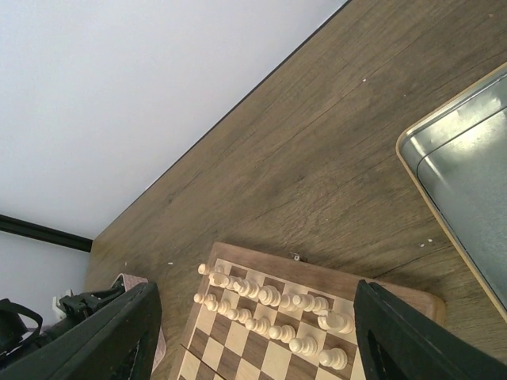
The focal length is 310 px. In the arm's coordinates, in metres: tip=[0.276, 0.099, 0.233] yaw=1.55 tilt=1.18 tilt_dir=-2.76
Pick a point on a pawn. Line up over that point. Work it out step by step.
Pawn: pixel (333, 358)
Where the gripper would land: (461, 354)
Error right in the picture ≈ -0.083 m
Error up in the picture ≈ -0.002 m
Picture right, in the arm's axes = (cos(yaw), sin(yaw)) = (cos(1.55), sin(1.55)) = (0.021, 1.000)
Picture up, in the arm's axes = (-sin(yaw), cos(yaw)) = (-1.000, 0.021)
Move = error right * picture right + error up * picture up = -0.083 * (0.021, 1.000) + (-0.002) * (-1.000, 0.021) = (0.000, -0.083) m
Target = tip + move = (0.276, 0.099) + (0.000, -0.083) = (0.276, 0.016) m
Length of the move = sqrt(0.000^2 + (-0.083)^2) = 0.083 m
Lined up already (within 0.02 m)? 0.083 >= 0.02, so no
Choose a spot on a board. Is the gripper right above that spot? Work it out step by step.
Board: pixel (219, 348)
Where the gripper would land: (461, 354)
Error right in the picture ≈ -0.241 m
Error up in the picture ≈ 0.017 m
Picture right, in the arm's axes = (cos(yaw), sin(yaw)) = (cos(1.55), sin(1.55)) = (0.021, 1.000)
Picture up, in the arm's axes = (-sin(yaw), cos(yaw)) = (-1.000, 0.021)
Move = error right * picture right + error up * picture up = -0.241 * (0.021, 1.000) + 0.017 * (-1.000, 0.021) = (-0.022, -0.241) m
Target = tip + move = (0.276, 0.099) + (-0.022, -0.241) = (0.254, -0.142) m
Length of the move = sqrt((-0.022)^2 + (-0.241)^2) = 0.242 m
Lined up (within 0.02 m)? 0.242 >= 0.02, so no
